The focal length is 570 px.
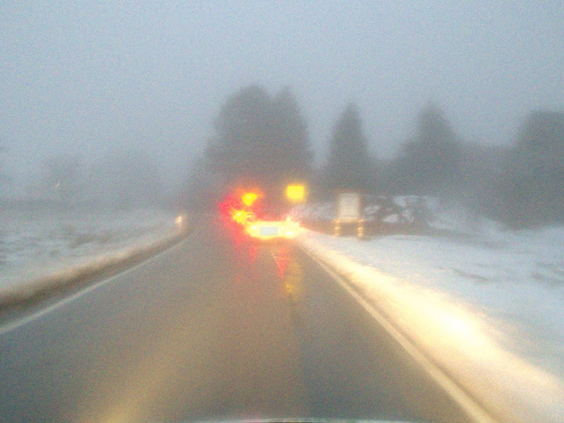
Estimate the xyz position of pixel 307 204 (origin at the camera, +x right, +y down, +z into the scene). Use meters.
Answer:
(1.53, -0.41, 34.57)

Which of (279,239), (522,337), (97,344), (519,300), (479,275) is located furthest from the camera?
(279,239)

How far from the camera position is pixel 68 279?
39.9 ft

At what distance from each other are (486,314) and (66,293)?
7.15 meters

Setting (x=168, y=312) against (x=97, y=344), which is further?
(x=168, y=312)

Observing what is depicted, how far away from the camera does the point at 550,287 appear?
40.0ft

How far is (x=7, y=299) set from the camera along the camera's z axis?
373 inches

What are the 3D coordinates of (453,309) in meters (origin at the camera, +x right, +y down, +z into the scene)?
(2.31, 1.25, 7.65)

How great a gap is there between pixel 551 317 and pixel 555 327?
844mm

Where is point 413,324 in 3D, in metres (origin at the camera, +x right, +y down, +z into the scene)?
(1.80, 1.46, 7.76)

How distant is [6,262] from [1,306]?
23.3ft

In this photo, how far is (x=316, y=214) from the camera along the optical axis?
3455cm

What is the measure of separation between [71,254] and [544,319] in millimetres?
14574

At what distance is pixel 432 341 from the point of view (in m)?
6.72

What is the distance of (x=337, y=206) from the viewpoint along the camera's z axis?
28.2m

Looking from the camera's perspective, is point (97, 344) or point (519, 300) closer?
point (97, 344)

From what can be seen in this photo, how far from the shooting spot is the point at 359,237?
1111 inches

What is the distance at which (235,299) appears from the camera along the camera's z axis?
385 inches

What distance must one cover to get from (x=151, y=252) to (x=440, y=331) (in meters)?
13.9

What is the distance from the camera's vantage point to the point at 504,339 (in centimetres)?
608

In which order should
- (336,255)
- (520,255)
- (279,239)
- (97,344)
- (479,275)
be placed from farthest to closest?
(279,239) → (520,255) → (336,255) → (479,275) → (97,344)

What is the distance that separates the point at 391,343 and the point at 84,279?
7.99 meters

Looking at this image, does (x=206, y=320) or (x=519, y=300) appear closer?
(x=206, y=320)
